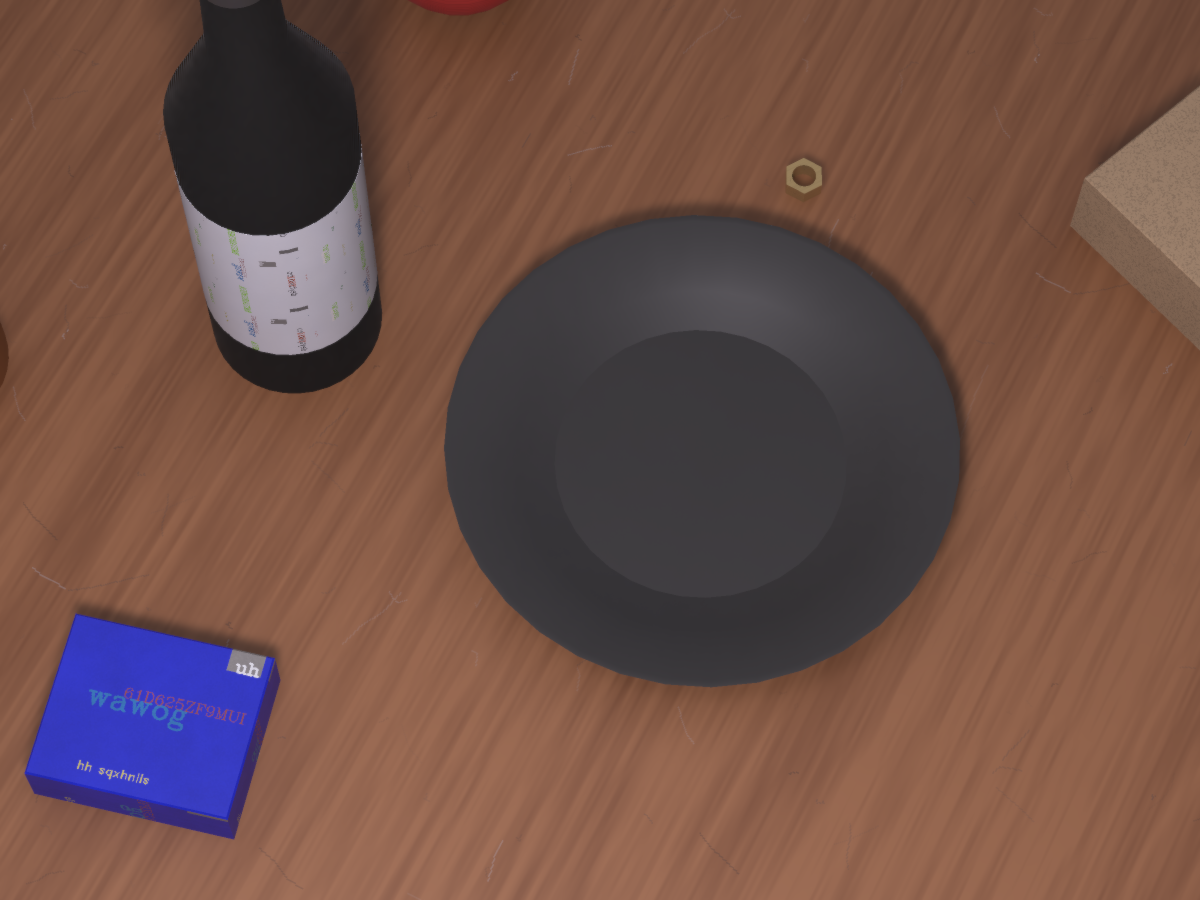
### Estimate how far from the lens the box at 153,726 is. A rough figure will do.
1.3 m from the camera.

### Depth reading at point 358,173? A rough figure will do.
Close to 1.3 m.

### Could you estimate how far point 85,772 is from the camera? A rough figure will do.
1.3 m.

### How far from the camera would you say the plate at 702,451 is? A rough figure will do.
Roughly 1.4 m from the viewpoint.

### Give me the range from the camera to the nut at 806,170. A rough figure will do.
Approximately 1.5 m.

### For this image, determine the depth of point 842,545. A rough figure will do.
Approximately 1.4 m.

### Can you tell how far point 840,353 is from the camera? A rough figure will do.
Depth: 1.4 m.

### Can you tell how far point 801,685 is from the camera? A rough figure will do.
1.4 m, roughly.

